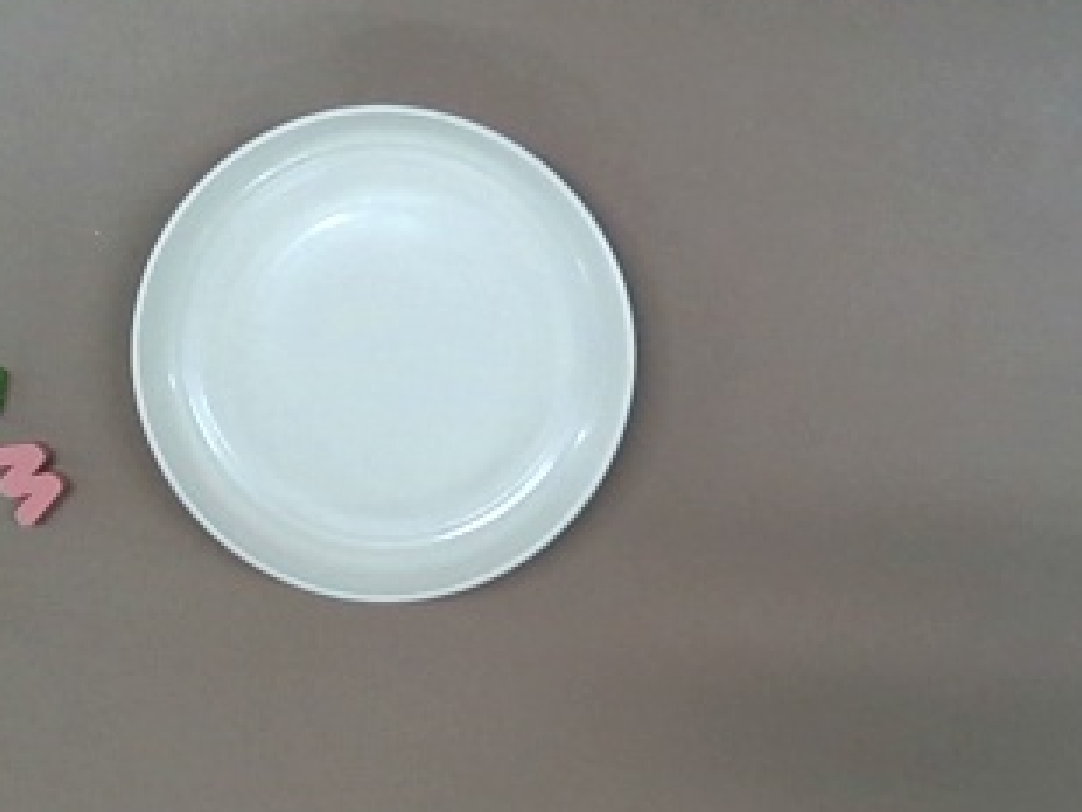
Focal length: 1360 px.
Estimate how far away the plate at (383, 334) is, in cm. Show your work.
Physical span ≈ 19.6 cm
Opposite edges: (134, 353), (632, 353)
Apparent span = 632 − 134 = 498 px
Depth = focal length × physical span ÷ apparent span = 1360 × 19.6 ÷ 498 = 53.5 cm
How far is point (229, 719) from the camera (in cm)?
58.2
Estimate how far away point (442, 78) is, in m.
0.542
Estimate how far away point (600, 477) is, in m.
0.546
